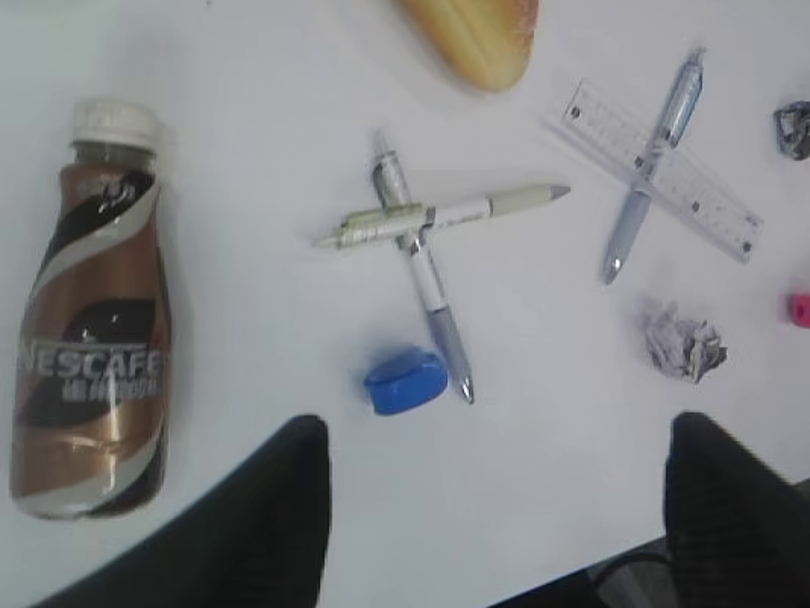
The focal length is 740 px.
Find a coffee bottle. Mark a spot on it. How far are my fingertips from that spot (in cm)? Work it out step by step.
Where the fingertips would meet: pixel (500, 467), depth ≈ 12.0 cm
Coffee bottle: pixel (96, 332), depth ≈ 29.2 cm
Ahead = object depth - fingertip depth = 29.2 - 12.0 = 17.2 cm
Right of the fingertips ≈ -15.3 cm
Down from the fingertips ≈ -0.8 cm
Total distance = sqrt(ahead^2 + right^2 + down^2) = sqrt(17.2^2 + (-15.3)^2 + (-0.8)^2) = 23.0 cm
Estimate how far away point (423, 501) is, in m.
0.40
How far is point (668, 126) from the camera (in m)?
0.43
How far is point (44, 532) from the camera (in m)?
0.34
